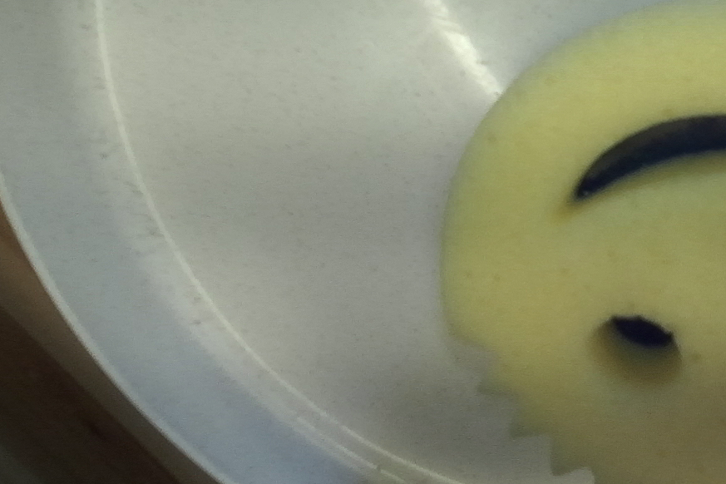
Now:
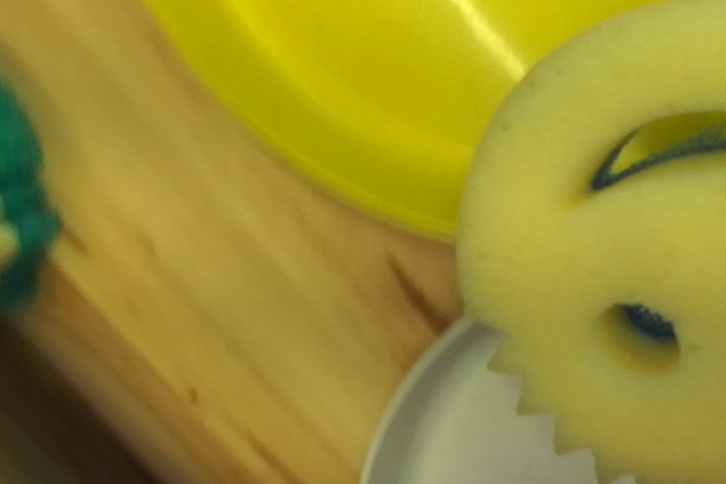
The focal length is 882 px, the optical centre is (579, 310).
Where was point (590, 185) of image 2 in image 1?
moved
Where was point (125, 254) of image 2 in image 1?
out of view
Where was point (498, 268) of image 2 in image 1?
moved
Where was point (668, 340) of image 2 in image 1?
moved
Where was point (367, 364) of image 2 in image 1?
out of view
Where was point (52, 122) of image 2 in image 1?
out of view
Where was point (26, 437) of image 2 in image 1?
out of view
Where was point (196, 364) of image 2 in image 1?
out of view
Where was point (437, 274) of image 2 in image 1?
out of view
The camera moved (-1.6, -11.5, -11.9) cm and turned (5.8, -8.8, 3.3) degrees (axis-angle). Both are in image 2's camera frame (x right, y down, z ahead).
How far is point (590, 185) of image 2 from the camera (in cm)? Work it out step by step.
In image 1: it moved, so can't triangulate
Depth by eye ≈ 15.8 cm
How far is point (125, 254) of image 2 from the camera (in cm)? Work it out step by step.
In image 1: out of view, so can't triangulate
Depth by eye ≈ 31.3 cm
